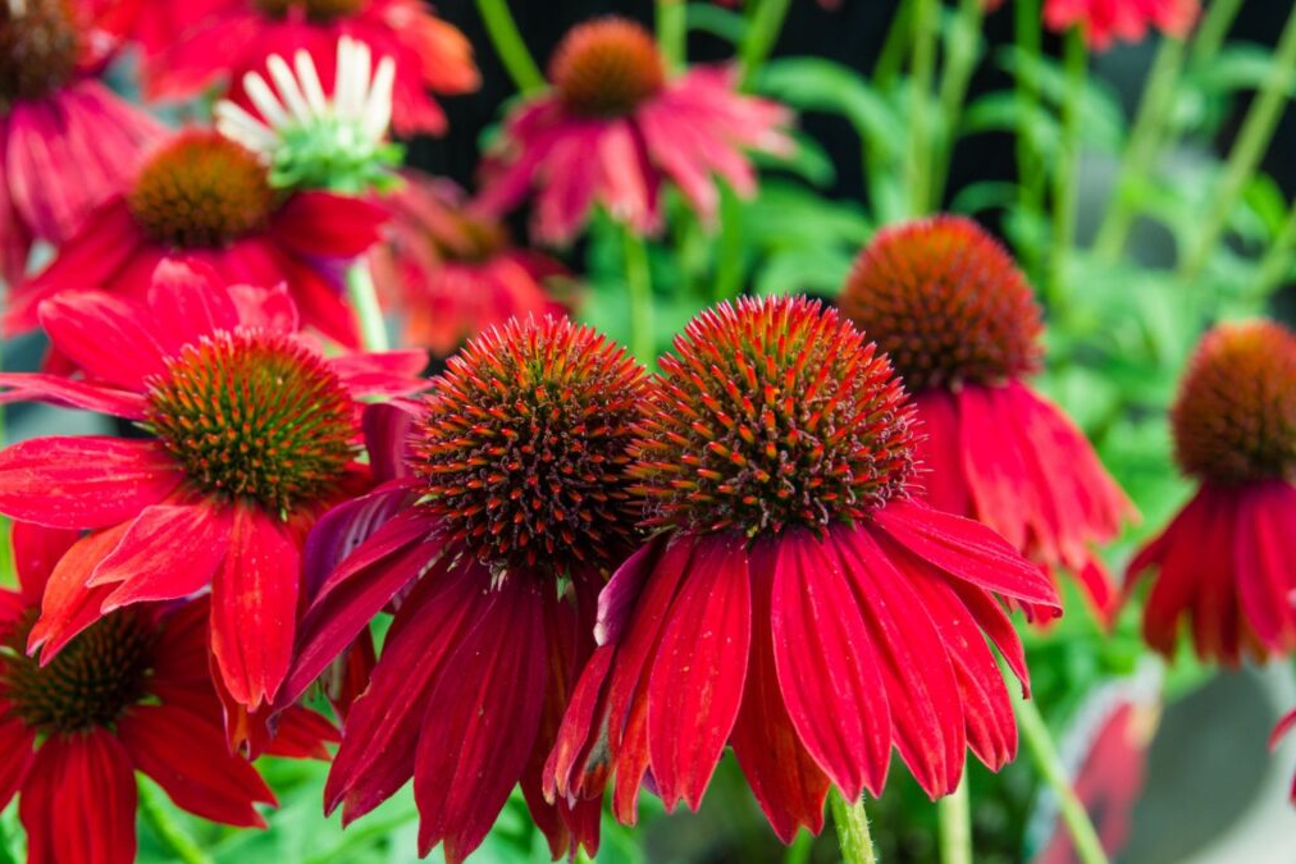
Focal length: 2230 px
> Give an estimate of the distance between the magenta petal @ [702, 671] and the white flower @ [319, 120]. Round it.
About 0.16 m
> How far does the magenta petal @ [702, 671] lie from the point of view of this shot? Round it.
About 0.27 m
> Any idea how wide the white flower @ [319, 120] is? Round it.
About 0.03 m
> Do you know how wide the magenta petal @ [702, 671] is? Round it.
About 0.01 m
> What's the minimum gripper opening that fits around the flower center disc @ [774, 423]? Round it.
About 0.04 m
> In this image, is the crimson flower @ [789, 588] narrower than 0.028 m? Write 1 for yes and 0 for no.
0
